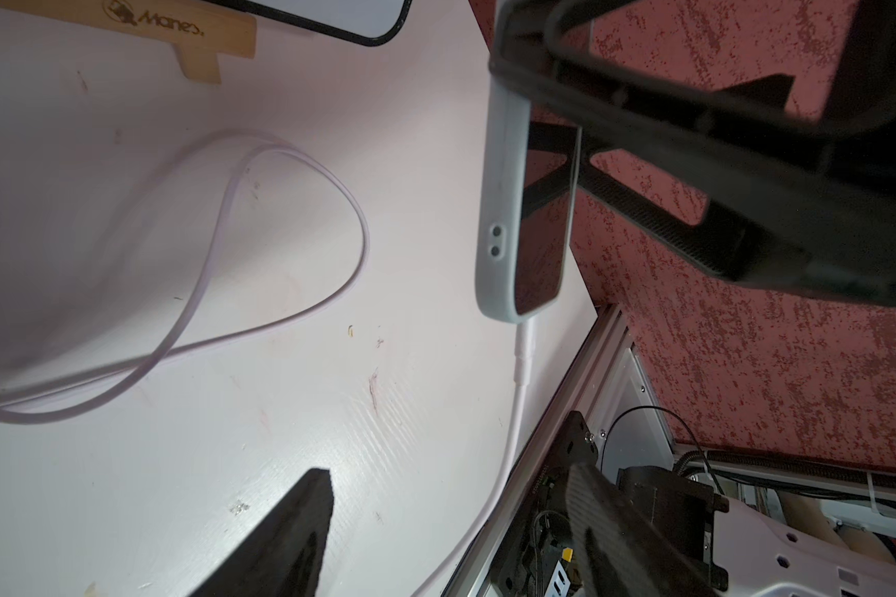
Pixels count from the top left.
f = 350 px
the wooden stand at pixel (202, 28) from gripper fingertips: 23 centimetres
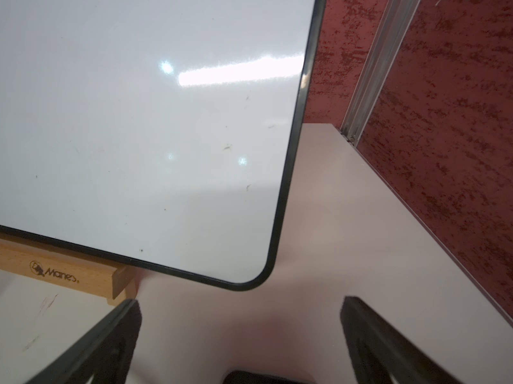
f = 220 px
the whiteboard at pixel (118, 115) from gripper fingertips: 12 centimetres
